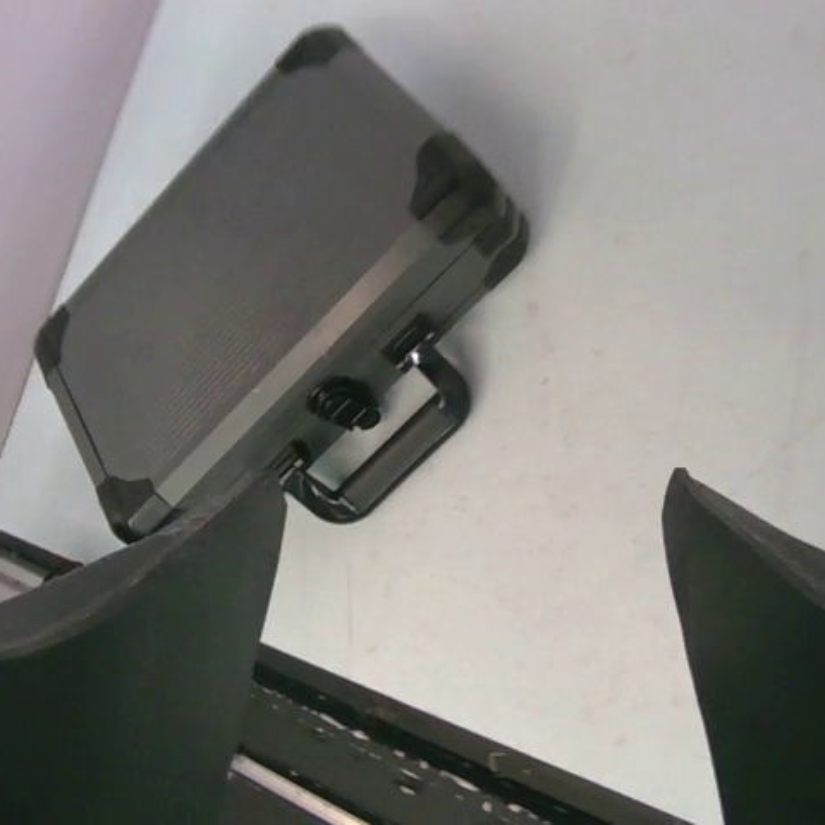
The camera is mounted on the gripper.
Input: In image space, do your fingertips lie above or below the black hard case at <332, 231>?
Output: below
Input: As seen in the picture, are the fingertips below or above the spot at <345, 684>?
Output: above
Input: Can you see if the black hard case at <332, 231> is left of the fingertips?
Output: yes
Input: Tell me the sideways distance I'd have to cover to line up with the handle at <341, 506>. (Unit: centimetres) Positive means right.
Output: -8.9
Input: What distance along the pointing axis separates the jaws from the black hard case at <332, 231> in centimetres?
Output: 29.6
